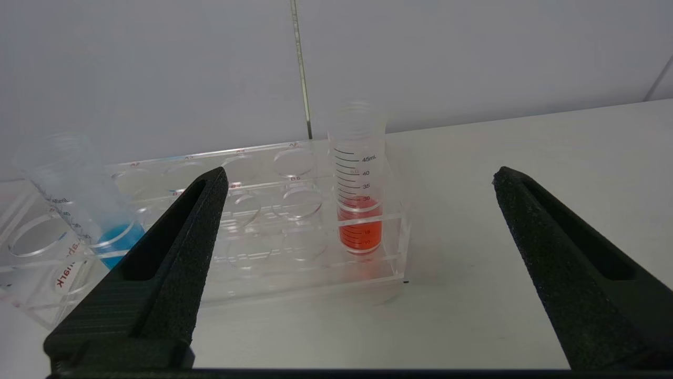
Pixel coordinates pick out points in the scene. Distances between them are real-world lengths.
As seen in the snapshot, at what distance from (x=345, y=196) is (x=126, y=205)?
132mm

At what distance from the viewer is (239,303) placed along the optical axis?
0.248m

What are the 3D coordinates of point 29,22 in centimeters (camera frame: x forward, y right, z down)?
(26.9, -24.2, -13.1)

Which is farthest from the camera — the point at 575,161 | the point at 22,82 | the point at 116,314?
the point at 575,161

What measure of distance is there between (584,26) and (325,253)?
344 mm

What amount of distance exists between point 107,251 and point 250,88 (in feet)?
0.646

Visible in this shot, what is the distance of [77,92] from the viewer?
0.309 meters

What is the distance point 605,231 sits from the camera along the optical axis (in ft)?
0.911

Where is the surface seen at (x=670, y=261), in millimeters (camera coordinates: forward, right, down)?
(250, 250, 55)

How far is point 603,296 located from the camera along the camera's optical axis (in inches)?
2.59

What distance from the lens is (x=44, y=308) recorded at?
0.255 metres

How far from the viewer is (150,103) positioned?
0.325 m

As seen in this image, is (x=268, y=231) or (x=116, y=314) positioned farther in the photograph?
(x=268, y=231)

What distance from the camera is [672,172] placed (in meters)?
0.313

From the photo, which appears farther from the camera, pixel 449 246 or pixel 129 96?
pixel 129 96

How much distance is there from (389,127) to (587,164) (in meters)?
0.199

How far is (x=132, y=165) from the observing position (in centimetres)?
36.5

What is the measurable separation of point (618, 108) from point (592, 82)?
0.047 m

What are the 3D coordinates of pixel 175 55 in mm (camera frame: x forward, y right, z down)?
(300, -140, -117)

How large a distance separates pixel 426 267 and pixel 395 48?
0.205m

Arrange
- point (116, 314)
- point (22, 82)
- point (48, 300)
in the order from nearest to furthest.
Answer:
1. point (116, 314)
2. point (48, 300)
3. point (22, 82)

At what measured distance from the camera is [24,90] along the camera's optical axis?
11.92 inches

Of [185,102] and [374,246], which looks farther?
[185,102]
